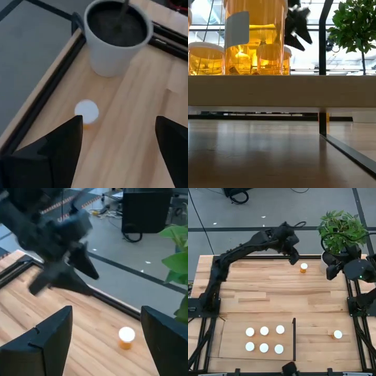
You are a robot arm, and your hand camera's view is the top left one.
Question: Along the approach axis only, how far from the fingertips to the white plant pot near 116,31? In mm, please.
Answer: About 259 mm, forward only.

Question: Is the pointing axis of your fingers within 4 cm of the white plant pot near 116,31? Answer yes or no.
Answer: no

